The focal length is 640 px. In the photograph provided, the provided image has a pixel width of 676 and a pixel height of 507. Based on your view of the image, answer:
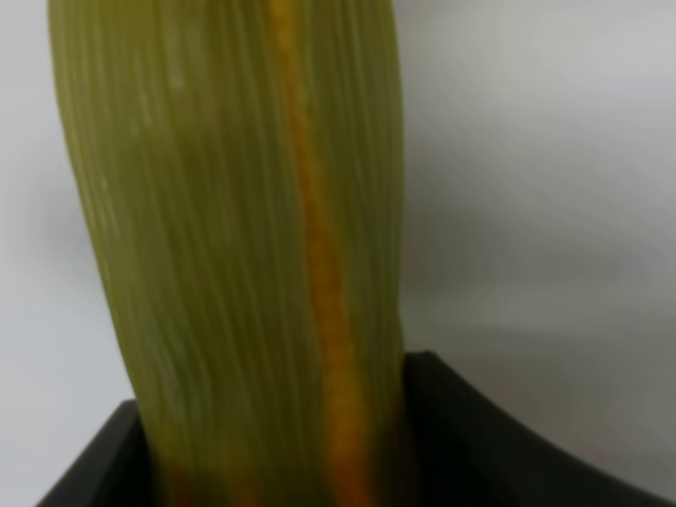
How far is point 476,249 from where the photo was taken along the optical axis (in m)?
0.15

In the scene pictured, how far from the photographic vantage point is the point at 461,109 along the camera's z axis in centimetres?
14.3

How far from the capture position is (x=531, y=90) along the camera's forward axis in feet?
0.44

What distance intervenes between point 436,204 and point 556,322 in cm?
3.7

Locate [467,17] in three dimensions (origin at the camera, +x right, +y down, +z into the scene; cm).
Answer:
(2.7, -5.1, 13.9)

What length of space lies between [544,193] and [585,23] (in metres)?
0.03

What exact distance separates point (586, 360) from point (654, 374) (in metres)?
0.01

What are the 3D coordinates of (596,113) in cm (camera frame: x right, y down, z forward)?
(5.1, -2.8, 12.9)

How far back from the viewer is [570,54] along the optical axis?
0.13 meters

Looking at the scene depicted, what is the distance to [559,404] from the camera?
0.470 feet

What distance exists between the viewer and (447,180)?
148 mm

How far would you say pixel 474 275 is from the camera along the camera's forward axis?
149 millimetres

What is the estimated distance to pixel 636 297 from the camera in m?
0.13

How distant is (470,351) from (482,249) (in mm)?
25

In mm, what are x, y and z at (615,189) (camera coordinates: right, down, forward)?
(55, -13, 129)

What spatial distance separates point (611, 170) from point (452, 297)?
45 millimetres

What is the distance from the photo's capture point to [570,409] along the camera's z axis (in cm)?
14.2

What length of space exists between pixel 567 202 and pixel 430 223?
1.25 inches
